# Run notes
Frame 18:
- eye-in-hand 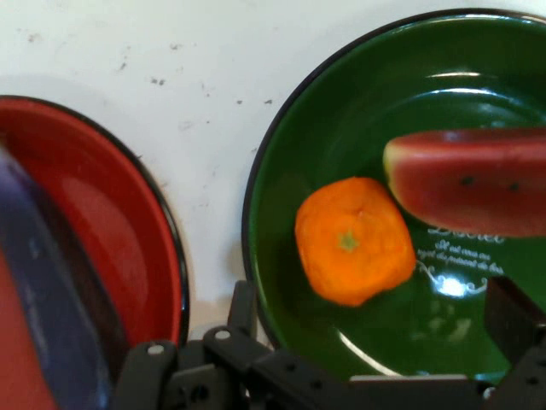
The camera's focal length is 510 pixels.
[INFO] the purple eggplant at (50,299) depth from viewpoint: 28 cm.
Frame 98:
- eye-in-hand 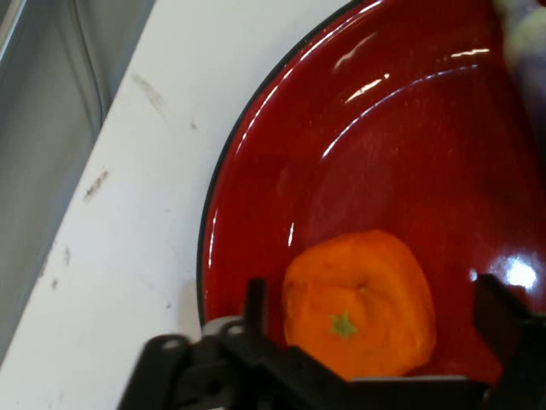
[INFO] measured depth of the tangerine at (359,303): 20 cm.
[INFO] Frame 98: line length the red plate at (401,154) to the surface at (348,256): 6 cm.
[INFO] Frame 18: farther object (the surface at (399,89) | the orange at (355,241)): The surface at (399,89).
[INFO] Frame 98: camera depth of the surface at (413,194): 23 cm.
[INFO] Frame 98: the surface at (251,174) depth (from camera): 23 cm.
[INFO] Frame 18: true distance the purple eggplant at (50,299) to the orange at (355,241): 16 cm.
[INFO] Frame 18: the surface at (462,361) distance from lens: 27 cm.
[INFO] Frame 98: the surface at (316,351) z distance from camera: 21 cm.
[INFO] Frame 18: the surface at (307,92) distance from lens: 28 cm.
